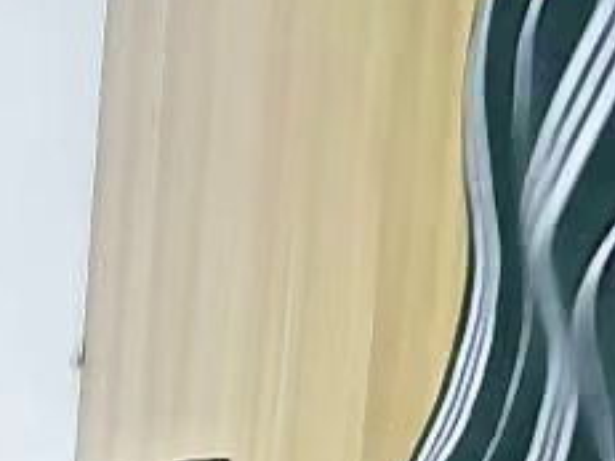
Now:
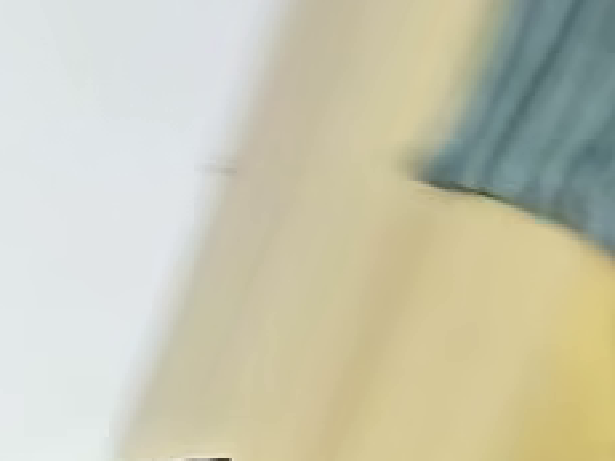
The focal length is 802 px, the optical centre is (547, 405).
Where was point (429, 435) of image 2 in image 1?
out of view
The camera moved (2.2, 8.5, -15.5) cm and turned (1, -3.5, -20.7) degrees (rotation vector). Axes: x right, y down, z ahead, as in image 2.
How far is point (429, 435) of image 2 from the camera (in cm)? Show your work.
In image 1: out of view, so can't triangulate
Depth by eye ~ 30.0 cm
